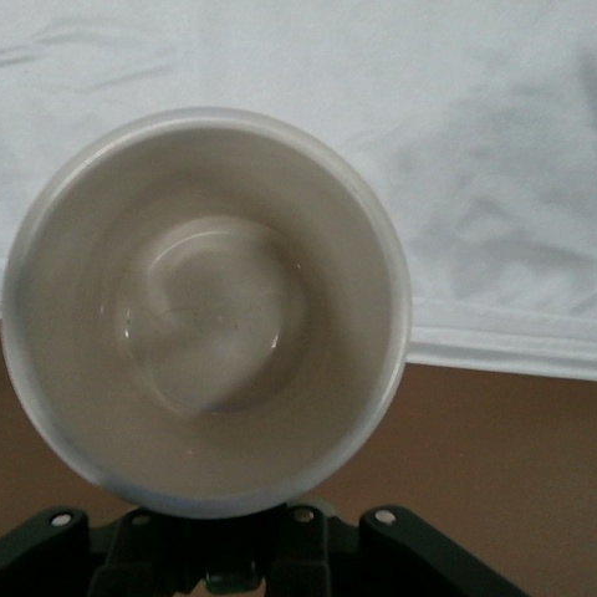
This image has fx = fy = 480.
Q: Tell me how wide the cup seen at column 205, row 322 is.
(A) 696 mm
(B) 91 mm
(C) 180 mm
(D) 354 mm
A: B
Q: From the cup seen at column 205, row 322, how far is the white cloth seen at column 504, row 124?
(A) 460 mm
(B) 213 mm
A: B
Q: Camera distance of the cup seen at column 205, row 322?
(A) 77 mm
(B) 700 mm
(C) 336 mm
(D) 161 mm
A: D
